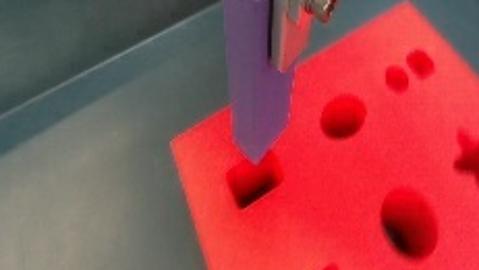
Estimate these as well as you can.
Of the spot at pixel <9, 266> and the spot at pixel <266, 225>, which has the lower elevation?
spot at pixel <9, 266>
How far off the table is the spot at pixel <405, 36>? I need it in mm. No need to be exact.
49
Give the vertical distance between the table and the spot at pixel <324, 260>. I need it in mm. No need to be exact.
48
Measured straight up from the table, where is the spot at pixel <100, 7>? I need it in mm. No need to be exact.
41
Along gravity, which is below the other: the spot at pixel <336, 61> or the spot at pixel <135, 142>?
spot at pixel <135, 142>
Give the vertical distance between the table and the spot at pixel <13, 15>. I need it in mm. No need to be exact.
62
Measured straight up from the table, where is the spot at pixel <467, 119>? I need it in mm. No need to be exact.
49
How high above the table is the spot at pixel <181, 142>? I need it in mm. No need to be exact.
48
